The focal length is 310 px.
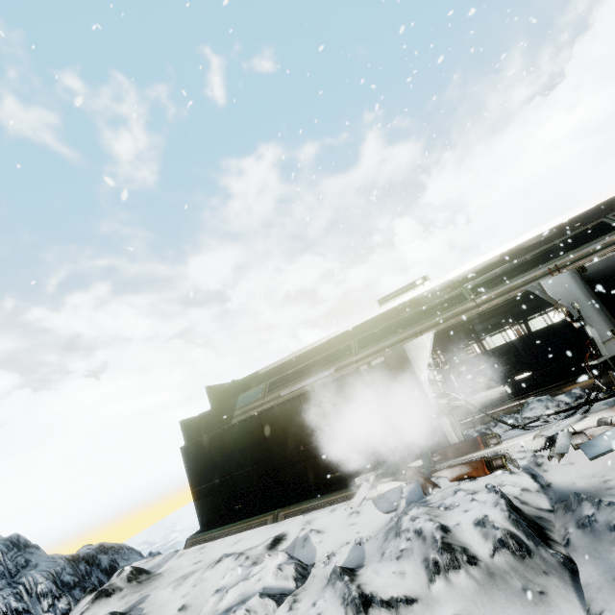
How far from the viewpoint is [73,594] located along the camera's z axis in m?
8.51

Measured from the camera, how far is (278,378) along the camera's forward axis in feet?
37.8

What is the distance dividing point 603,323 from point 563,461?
3.13 metres

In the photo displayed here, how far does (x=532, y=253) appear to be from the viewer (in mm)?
8242

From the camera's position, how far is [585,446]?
5254 millimetres

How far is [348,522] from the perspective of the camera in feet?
21.6

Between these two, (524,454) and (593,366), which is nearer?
(524,454)

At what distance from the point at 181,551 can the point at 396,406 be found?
8047 millimetres

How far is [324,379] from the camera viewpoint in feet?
31.0

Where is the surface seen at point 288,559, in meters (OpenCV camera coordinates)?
(-0.33, 4.46, 5.43)

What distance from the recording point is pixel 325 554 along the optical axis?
5691mm

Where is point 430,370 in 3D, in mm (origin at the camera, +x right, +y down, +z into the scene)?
(3062, 1561, 7625)

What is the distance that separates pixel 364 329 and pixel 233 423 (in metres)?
5.60

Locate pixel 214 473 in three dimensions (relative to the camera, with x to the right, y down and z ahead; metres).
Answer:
(-3.11, 5.56, 10.31)

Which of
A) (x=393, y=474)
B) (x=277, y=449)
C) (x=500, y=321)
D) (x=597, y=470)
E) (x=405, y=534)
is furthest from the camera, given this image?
(x=500, y=321)

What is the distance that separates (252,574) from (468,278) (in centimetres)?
961

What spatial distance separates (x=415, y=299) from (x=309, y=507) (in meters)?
7.27

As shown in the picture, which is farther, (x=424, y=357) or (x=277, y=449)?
(x=277, y=449)

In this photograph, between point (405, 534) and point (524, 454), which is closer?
point (405, 534)

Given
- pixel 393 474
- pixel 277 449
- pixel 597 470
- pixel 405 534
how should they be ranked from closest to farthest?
1. pixel 405 534
2. pixel 597 470
3. pixel 393 474
4. pixel 277 449

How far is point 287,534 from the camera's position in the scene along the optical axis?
721 centimetres

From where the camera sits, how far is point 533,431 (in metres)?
6.40

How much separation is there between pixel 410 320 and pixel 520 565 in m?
10.2
